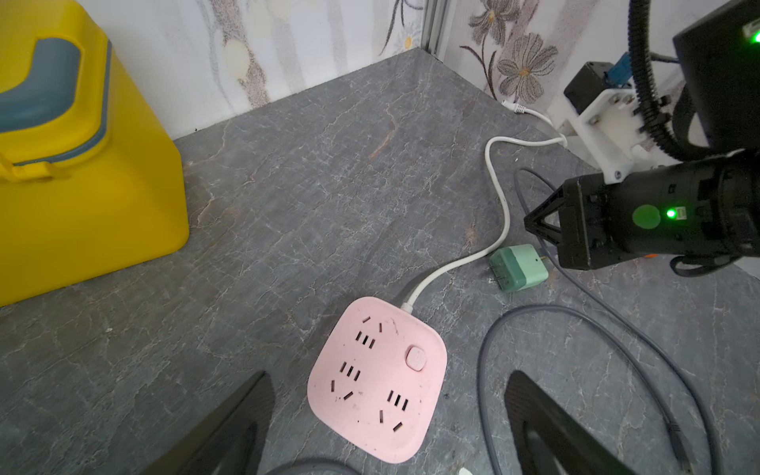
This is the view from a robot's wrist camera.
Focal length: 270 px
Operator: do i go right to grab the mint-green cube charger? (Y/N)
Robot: Y.
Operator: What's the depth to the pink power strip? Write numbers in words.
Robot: Two hundred eight millimetres.
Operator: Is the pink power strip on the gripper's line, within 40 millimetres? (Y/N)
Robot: N.
